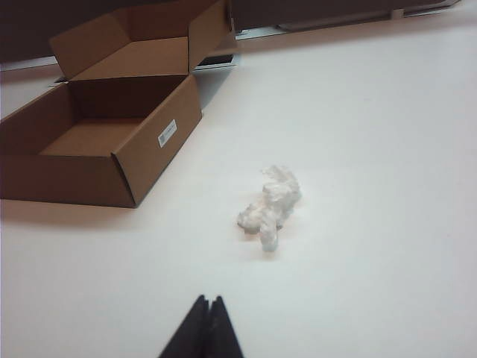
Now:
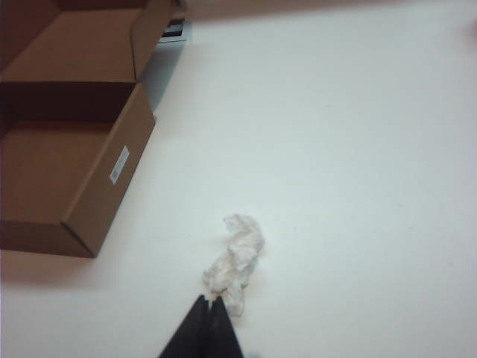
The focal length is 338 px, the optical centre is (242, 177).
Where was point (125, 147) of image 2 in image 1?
[174, 121]
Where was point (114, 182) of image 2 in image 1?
[161, 145]
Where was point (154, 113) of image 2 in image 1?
[202, 111]
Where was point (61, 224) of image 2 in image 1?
[111, 154]
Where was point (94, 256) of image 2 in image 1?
[136, 205]
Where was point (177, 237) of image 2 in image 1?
[215, 192]
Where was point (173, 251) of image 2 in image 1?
[210, 202]
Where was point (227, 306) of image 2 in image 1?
[261, 243]
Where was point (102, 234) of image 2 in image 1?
[145, 188]
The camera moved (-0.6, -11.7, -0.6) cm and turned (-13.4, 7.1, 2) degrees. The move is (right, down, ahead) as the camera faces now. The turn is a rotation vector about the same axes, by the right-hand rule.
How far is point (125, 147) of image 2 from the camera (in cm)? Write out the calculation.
In image 1: (174, 121)
Lens distortion: small
Corrected for the turn = (174, 121) rotated by (13.4, -7.1, -2) degrees = (119, 35)
Disparity in y = 35 − 147 = -112 px
Pixels from centre = 35 − 177 = -142 px
Depth = (focal length × move down − pixels from centre × move ahead) / disparity = (338 × (-11.7) − (-142) × (-0.6)) / (-112) = (-3954.6 − 85.2) / (-112) = -4039.8 / (-112) = 36.1 cm
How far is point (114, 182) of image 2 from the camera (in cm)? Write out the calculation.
In image 1: (161, 145)
Lens distortion: small
Corrected for the turn = (161, 145) rotated by (13.4, -7.1, -2) degrees = (107, 63)
Disparity in y = 63 − 182 = -119 px
Pixels from centre = 63 − 177 = -114 px
Depth = (focal length × move down − pixels from centre × move ahead) / disparity = (338 × (-11.7) − (-114) × (-0.6)) / (-119) = (-3954.6 − 68.4) / (-119) = -4023 / (-119) = 33.8 cm
